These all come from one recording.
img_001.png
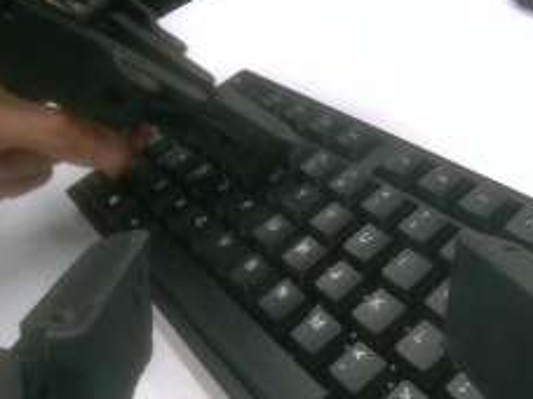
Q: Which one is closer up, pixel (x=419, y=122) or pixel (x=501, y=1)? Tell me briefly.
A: The nearer one is pixel (x=419, y=122).
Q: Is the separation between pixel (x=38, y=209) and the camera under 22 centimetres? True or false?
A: False
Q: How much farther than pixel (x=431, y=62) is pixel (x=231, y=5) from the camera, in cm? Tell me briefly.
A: Just about 12.5 centimetres.
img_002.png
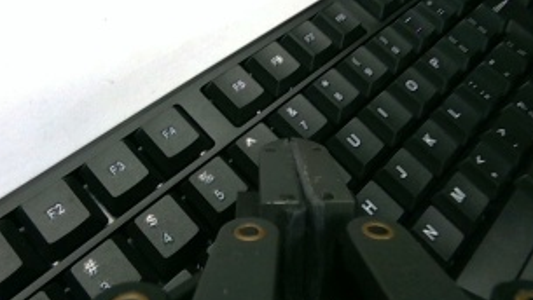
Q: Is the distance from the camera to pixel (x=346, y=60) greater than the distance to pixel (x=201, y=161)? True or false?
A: True
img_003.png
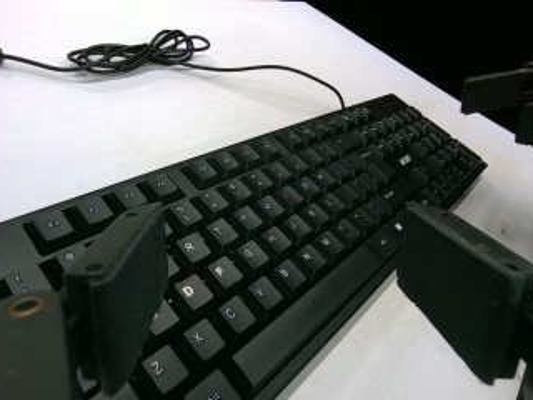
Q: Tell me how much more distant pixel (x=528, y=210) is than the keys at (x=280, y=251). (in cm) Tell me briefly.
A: I'd say 17.7 centimetres.
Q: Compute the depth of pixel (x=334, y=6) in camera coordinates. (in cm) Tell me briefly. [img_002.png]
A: 15.7 centimetres, roughly.
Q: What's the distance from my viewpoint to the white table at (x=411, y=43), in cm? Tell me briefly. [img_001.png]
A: Somewhere near 32.3 centimetres.
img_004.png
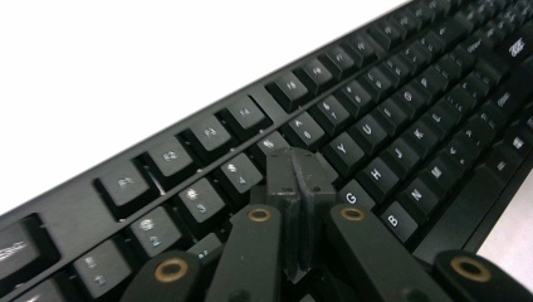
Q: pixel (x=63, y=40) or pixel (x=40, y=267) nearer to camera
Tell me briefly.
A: Pixel (x=40, y=267) is the nearer one.
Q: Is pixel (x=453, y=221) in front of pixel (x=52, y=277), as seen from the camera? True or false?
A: False
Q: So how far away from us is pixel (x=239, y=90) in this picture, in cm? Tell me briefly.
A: 13.0 centimetres, roughly.
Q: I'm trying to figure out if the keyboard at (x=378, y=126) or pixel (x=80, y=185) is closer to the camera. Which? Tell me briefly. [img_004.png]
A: Going with pixel (x=80, y=185).
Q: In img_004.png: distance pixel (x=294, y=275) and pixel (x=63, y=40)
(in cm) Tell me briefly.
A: I get 16.9 centimetres.
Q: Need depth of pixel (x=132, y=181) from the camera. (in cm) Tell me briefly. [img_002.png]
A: Roughly 10.6 centimetres.
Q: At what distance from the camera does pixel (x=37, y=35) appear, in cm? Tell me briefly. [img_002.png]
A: Around 15.0 centimetres.
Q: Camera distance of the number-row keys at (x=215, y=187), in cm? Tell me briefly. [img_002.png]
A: Roughly 11.1 centimetres from the viewpoint.
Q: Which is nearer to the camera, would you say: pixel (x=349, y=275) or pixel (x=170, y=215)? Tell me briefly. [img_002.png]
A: Going with pixel (x=349, y=275).
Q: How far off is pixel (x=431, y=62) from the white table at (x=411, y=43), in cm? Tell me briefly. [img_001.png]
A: They're about 2.5 centimetres apart.
